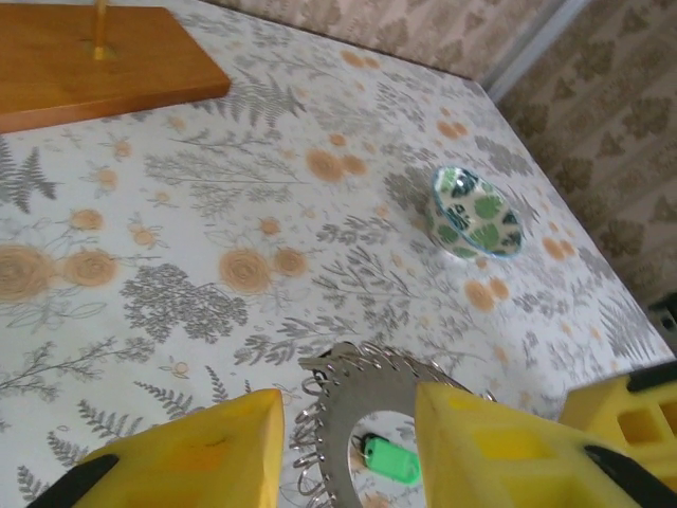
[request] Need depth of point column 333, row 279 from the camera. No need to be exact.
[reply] around 37cm
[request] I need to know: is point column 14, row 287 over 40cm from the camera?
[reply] no
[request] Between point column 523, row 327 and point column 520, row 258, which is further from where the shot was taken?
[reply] point column 520, row 258
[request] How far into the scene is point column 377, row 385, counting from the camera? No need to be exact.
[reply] around 14cm
